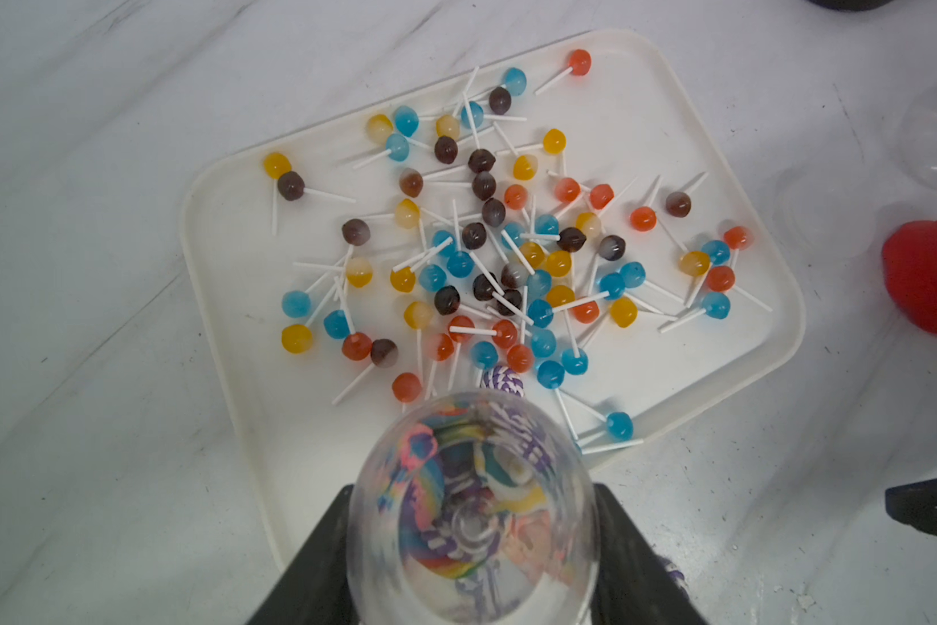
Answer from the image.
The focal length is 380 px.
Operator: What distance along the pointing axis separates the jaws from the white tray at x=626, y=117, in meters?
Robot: 0.202 meters ahead.
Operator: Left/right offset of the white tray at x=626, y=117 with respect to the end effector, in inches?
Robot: About 4.0 inches right.
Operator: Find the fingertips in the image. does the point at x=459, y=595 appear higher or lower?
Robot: The point at x=459, y=595 is lower in the image.
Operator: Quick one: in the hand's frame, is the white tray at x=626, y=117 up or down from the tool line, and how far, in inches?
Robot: Go 2.6 inches up.
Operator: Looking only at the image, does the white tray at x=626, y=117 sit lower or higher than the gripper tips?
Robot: In the image, the white tray at x=626, y=117 appears higher than the gripper tips.
